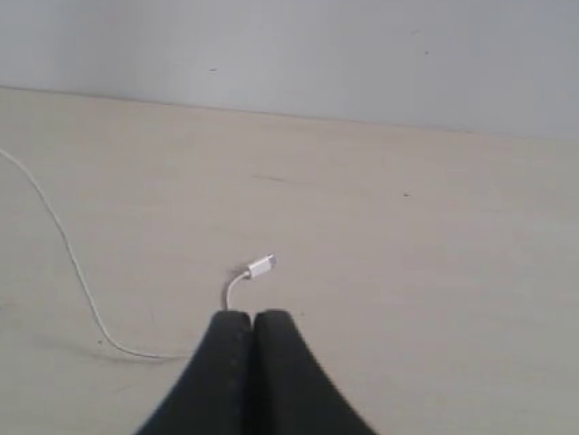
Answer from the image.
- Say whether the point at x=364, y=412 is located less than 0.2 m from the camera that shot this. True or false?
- false
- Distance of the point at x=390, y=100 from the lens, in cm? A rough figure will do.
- approximately 68 cm
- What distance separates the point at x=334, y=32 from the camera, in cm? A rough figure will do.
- approximately 65 cm
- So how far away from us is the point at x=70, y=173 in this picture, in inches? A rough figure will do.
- approximately 21 in
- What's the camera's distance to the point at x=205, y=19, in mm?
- approximately 650 mm
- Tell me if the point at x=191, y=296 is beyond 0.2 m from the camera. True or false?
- true
